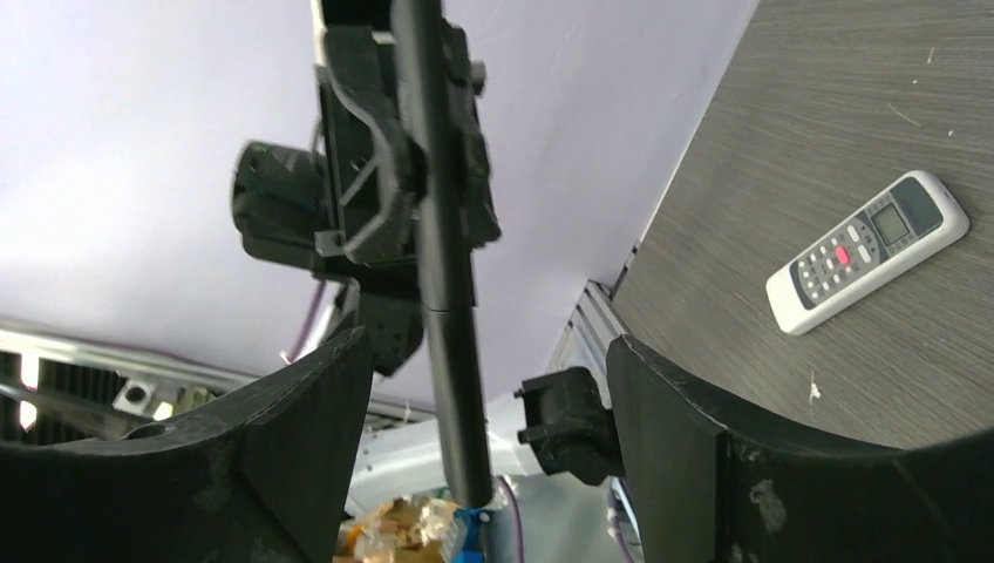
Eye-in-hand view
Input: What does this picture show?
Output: A tilted close-up view past black gripper fingers shows a handheld device with buttons and a small screen on a dark surface, with black robotic equipment nearby.
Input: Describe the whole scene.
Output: A white remote control lies on a dark, wood-grained surface at the right, with two black gripper fingers reaching in from the bottom of the view. On the left, a dark pole and black mechanical parts stand in front of a plain pale surface. Metal framing, purple cables and a jumble of colourful items appear toward the lower left.
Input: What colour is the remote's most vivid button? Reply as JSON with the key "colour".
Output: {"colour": "pink"}
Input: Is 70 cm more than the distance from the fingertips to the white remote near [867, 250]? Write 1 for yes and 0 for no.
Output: 1
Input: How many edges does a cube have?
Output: Twelve edges
